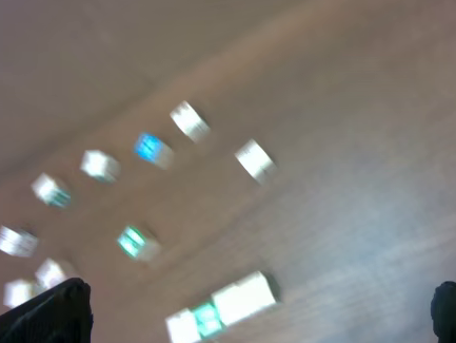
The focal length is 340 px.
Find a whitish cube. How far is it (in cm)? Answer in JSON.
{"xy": [253, 157], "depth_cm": 40.3}
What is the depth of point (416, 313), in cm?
32.2
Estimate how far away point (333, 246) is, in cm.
36.8
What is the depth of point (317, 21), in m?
0.479
